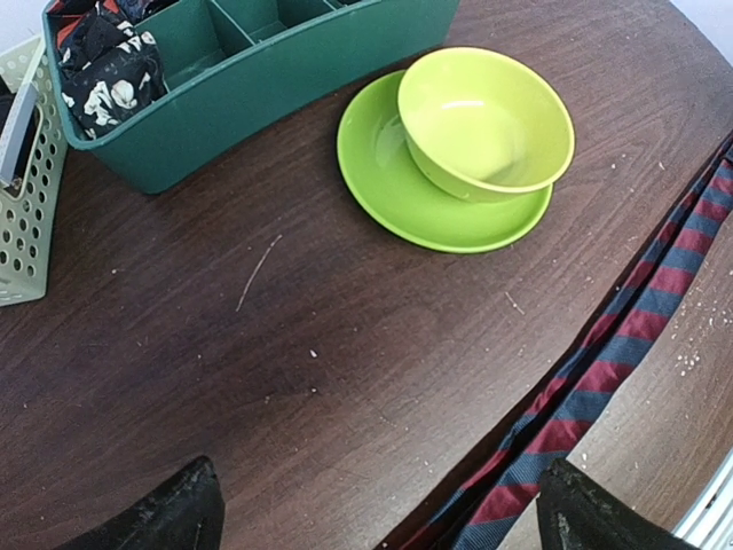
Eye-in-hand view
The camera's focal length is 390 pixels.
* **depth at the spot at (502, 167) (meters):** 0.25
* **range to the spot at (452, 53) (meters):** 0.22
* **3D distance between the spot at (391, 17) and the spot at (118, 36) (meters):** 0.19
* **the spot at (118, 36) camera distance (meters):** 0.18
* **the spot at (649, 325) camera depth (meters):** 0.24
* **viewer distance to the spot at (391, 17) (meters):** 0.22
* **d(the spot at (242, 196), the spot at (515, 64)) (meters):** 0.21
